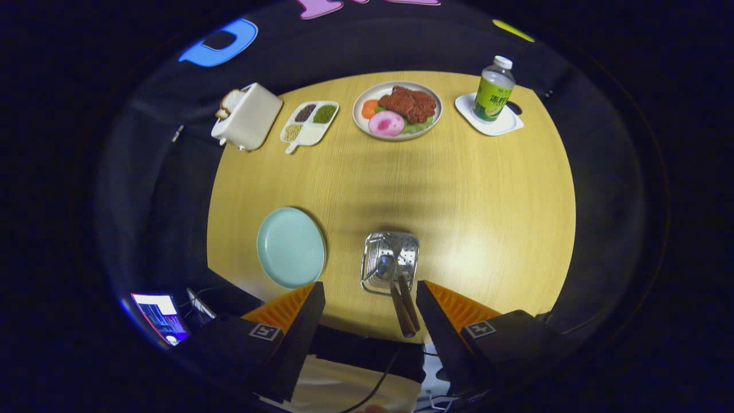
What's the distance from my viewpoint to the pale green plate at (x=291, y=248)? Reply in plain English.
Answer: Estimated at 40.1cm.
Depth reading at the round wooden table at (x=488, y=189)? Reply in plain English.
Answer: 30.1cm or so.
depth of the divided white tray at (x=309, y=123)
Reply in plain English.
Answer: Its depth is about 42.3cm.
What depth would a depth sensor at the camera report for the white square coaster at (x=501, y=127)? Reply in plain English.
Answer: Roughly 29.9cm from the viewpoint.
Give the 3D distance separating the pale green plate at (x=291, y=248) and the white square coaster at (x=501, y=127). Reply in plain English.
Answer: Somewhere around 57.4cm.
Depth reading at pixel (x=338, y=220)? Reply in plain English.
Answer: Close to 38.0cm.
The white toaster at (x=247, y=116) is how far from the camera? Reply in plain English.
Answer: About 37.5cm from the camera.
